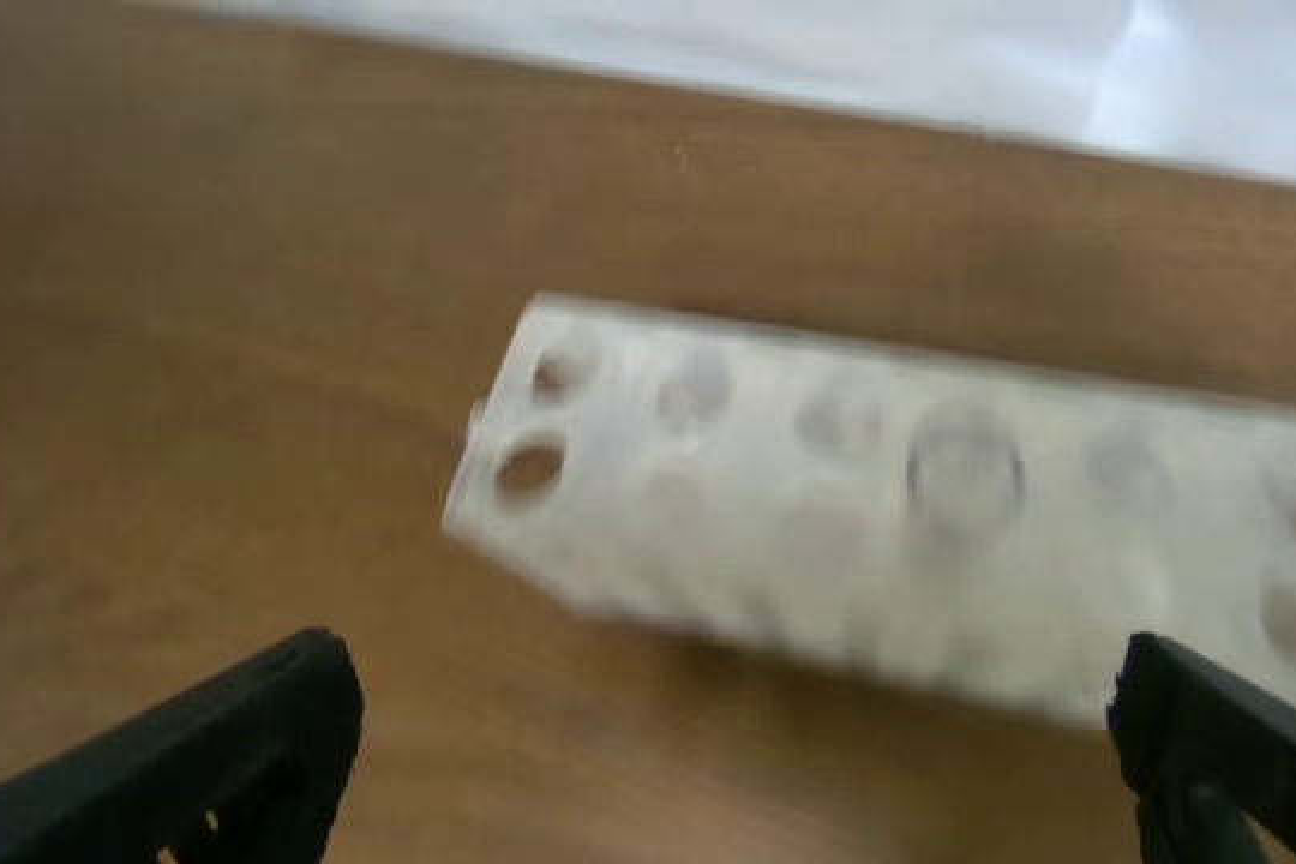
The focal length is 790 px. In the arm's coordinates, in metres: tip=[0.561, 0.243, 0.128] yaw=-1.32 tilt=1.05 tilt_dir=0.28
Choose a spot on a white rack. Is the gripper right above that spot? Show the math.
White rack: pixel (930, 541)
Spot straight below the gripper: (802, 752)
Offset right in the picture ≈ 0.030 m
Offset up in the picture ≈ 0.033 m
Picture right, in the arm's axes = (cos(yaw), sin(yaw)) = (cos(-1.32), sin(-1.32)) = (0.248, -0.969)
Picture up, in the arm's axes = (-sin(yaw), cos(yaw)) = (0.969, 0.248)
Move = offset right × picture right + offset up × picture up = 0.030 × (0.248, -0.969) + 0.033 × (0.969, 0.248) = (0.039, -0.021) m
New position = tip + move = (0.561, 0.243) + (0.039, -0.021) = (0.600, 0.222) m
Distance to move = √(0.039² + (-0.021)²) = 0.044 m
Lined up (within 0.02 m)? 0.044 ≥ 0.02, so no
